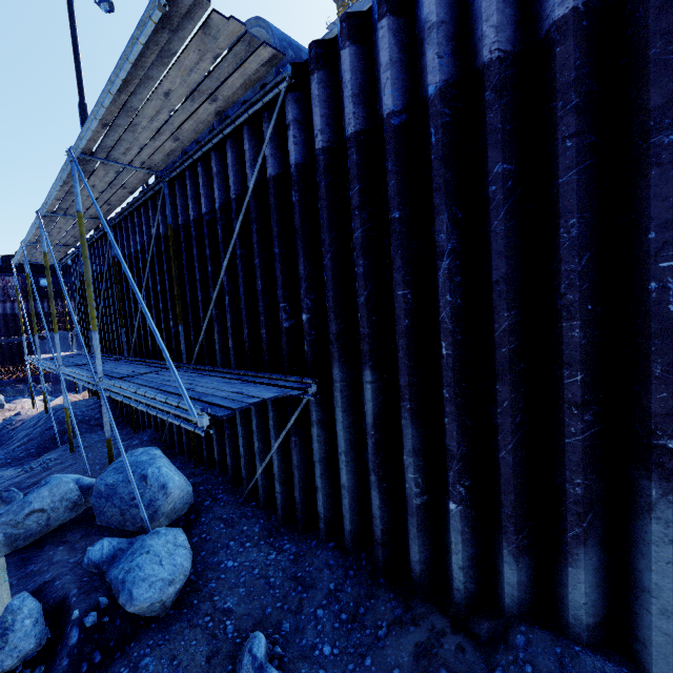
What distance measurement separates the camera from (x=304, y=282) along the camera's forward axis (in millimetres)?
4520

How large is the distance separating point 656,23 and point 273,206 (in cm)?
394

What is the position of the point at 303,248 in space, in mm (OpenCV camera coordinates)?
(-442, -1171, 4488)

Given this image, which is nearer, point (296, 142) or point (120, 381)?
point (296, 142)

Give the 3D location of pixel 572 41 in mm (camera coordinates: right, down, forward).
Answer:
(1674, -2092, 2387)

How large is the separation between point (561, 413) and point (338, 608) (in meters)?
3.29

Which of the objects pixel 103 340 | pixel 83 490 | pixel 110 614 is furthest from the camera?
pixel 103 340

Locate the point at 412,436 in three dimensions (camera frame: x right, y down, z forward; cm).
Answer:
(82, 109, 364)

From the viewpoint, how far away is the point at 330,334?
429cm

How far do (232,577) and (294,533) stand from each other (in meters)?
1.02

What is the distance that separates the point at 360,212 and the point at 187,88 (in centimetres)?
297

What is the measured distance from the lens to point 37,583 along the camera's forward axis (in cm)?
441

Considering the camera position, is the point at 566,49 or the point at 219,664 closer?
the point at 566,49

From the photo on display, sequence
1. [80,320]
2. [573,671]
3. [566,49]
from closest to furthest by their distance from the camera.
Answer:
[566,49], [573,671], [80,320]

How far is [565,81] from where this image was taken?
8.00 ft

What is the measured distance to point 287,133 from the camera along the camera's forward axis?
4438 millimetres

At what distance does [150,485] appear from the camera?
206 inches

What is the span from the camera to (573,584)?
274 cm

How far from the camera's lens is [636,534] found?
2.49 metres

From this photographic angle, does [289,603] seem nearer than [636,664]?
No

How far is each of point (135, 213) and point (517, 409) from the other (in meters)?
9.38

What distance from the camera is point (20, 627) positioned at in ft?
12.3

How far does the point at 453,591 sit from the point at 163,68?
22.1 feet
